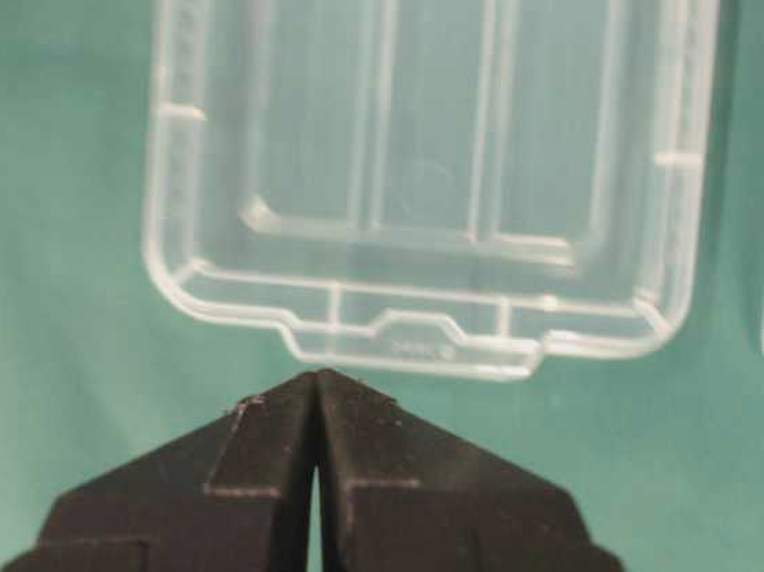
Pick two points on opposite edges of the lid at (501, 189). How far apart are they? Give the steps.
Real size ≈ 20.3 cm
Edge pixels: (148, 189), (700, 189)
Size in the image = 700 − 148 = 552 px
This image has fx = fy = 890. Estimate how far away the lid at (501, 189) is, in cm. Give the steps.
Depth = focal length × real size ÷ size in the image = 890 × 20.3 ÷ 552 = 32.7 cm
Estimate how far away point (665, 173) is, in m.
0.325
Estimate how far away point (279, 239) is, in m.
0.331
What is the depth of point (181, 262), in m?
0.332
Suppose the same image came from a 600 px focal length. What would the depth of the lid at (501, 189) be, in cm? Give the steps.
Depth = focal length × real size ÷ size in the image = 600 × 20.3 ÷ 552 = 22.1 cm
